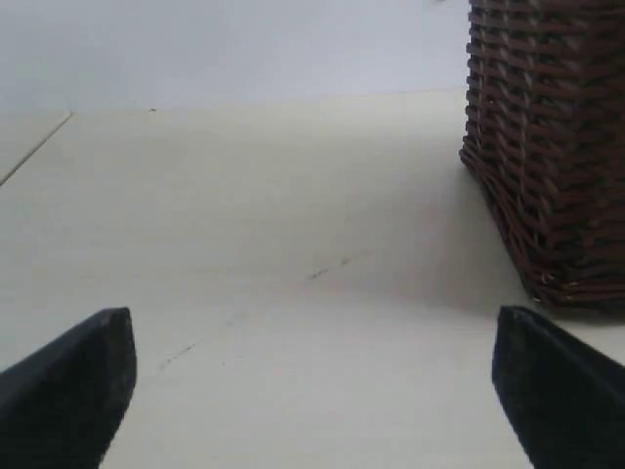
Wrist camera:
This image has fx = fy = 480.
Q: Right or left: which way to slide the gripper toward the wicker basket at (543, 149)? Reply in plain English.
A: right
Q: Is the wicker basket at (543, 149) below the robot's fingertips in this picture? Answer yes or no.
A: No.
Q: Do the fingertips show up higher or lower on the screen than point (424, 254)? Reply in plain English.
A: The fingertips are lower in the picture.
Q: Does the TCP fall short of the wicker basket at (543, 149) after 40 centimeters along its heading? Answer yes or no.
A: No.
